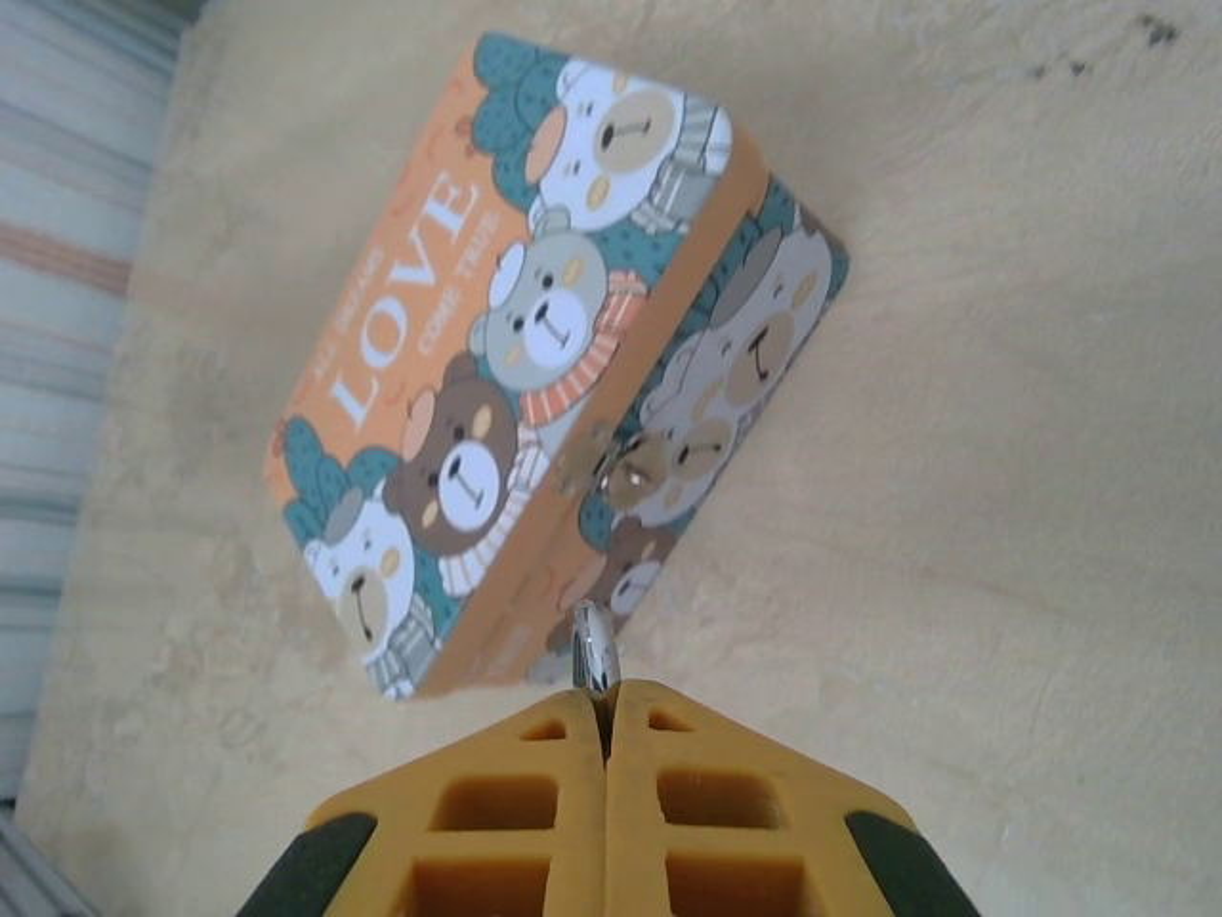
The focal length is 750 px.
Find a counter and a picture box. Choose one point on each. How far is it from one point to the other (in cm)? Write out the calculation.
Counter: pixel (993, 480), depth ≈ 18.4 cm
Picture box: pixel (518, 365), depth ≈ 19.4 cm
Gap across the image ≈ 12.3 cm
Depth gap = 19.4 - 18.4 = 1.0 cm
Distance = sqrt(gap across the image^2 + depth gap^2) = sqrt(12.3^2 + 1.0^2) = 12.3 cm
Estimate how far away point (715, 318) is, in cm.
19.0
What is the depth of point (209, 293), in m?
0.538
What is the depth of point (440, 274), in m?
0.225
